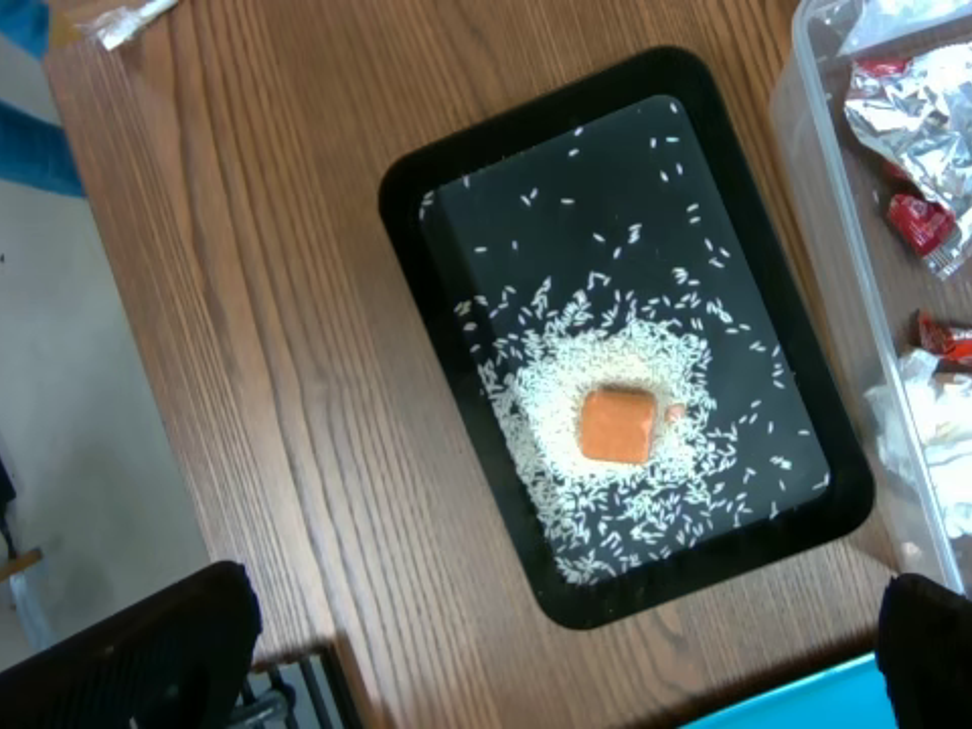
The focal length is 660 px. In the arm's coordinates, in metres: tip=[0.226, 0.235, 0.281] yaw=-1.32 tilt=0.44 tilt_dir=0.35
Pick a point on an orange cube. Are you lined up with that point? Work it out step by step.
Orange cube: pixel (618, 414)
Going straight down, the gripper lands at: (588, 421)
Offset right in the picture ≈ 0.017 m
Offset up in the picture ≈ 0.004 m
Picture right, in the arm's axes = (cos(yaw), sin(yaw)) = (cos(-1.32), sin(-1.32)) = (0.248, -0.969)
Picture up, in the arm's axes = (-sin(yaw), cos(yaw)) = (0.969, 0.248)
Move = offset right · picture right + offset up · picture up = 0.017 · (0.248, -0.969) + 0.004 · (0.969, 0.248) = (0.008, -0.015) m
New position = tip + move = (0.226, 0.235) + (0.008, -0.015) = (0.234, 0.220) m
Distance to move = √(0.008² + (-0.015)²) = 0.017 m
Lined up (within 0.02 m)? 0.017 < 0.02, so yes
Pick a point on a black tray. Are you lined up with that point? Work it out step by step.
Black tray: pixel (669, 73)
Going straight down, the gripper lands at: (588, 421)
Offset right in the picture ≈ 0.043 m
Offset up in the picture ≈ 0.193 m
Picture right, in the arm's axes = (cos(yaw), sin(yaw)) = (cos(-1.32), sin(-1.32)) = (0.248, -0.969)
Picture up, in the arm's axes = (-sin(yaw), cos(yaw)) = (0.969, 0.248)
Move = offset right · picture right + offset up · picture up = 0.043 · (0.248, -0.969) + 0.193 · (0.969, 0.248) = (0.198, 0.006) m
New position = tip + move = (0.226, 0.235) + (0.198, 0.006) = (0.424, 0.241) m
Distance to move = √(0.198² + 0.006²) = 0.198 m
Lined up (within 0.02 m)? 0.198 ≥ 0.02, so no
